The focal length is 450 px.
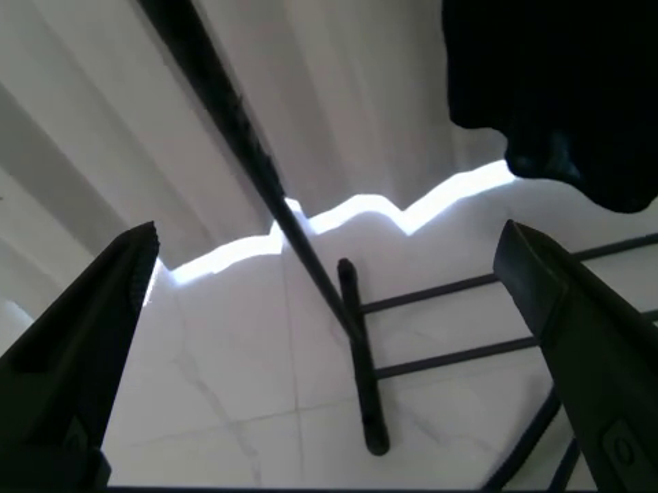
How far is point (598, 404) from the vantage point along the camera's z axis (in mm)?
155

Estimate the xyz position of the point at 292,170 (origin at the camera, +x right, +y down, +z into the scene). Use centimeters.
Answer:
(-8.4, -17.0, 100.9)

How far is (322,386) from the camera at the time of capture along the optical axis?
0.851 metres

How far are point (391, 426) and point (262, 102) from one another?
0.650 m

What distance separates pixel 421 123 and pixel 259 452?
0.725 meters

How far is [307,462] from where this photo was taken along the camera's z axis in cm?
78.1

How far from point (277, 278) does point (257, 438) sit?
1.125 feet

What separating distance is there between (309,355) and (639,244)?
2.104 ft

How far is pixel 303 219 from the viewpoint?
1088 mm

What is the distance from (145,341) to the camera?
39.68 inches

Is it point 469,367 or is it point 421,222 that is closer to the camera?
point 469,367

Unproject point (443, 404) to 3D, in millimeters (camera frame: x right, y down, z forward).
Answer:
(194, 272, 784)

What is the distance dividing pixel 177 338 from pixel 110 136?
0.458 meters

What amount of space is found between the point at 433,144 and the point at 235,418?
2.315 ft

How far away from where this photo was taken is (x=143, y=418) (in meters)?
0.899

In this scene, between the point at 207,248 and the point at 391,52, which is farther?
the point at 207,248

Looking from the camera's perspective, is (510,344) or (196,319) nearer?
(510,344)

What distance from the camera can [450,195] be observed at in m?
1.022

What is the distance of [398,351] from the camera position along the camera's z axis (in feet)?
2.814

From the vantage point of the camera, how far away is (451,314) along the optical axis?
2.864ft

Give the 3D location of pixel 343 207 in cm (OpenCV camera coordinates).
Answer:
(3.2, -9.1, 107.7)
